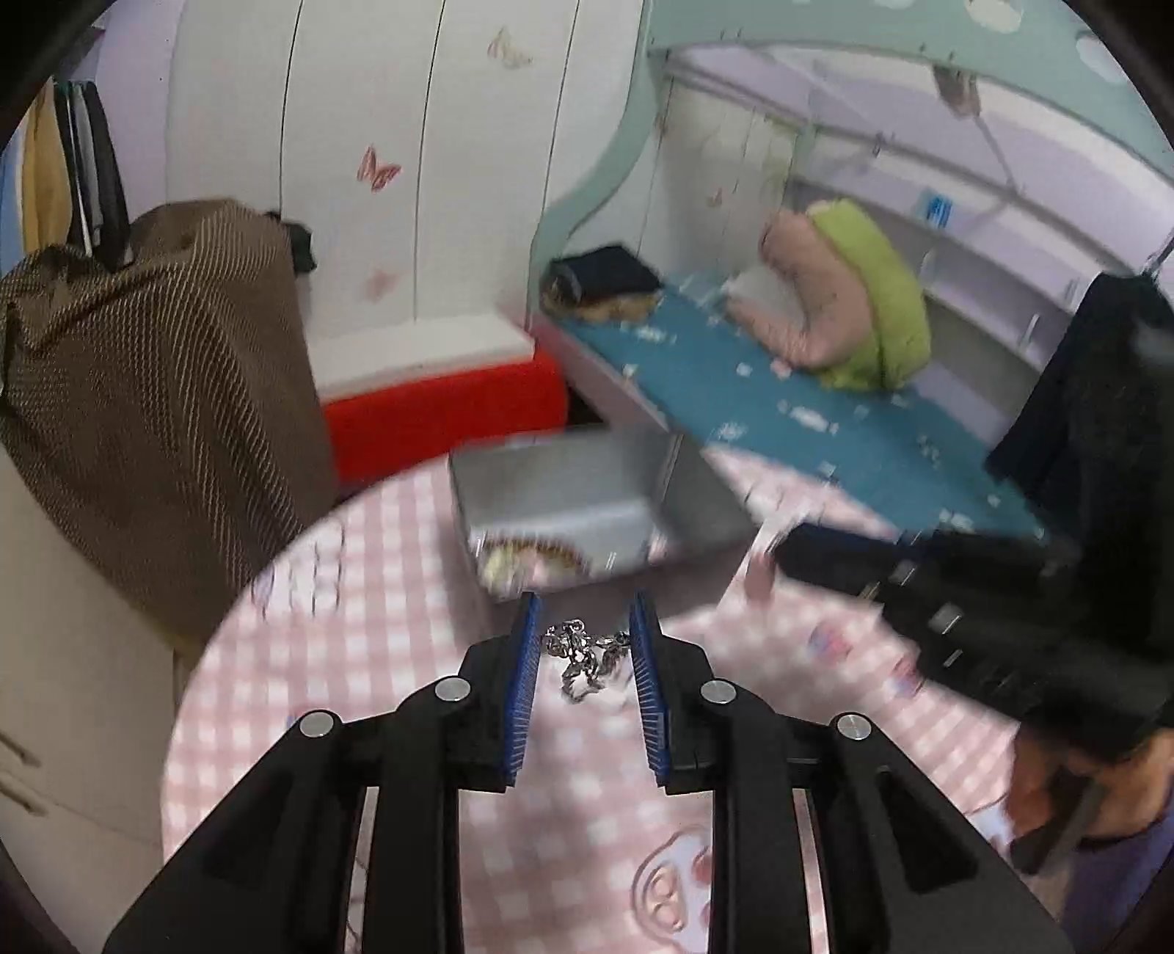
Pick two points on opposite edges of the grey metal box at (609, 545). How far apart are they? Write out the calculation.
Real size ≈ 11.2 cm
Endpoints: (593, 429), (621, 624)
Size in the image = √((621 - 593)² + (624 - 429)²) = 197 px
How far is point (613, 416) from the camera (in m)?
1.179
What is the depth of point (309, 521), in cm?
67.2
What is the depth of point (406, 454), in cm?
117.1
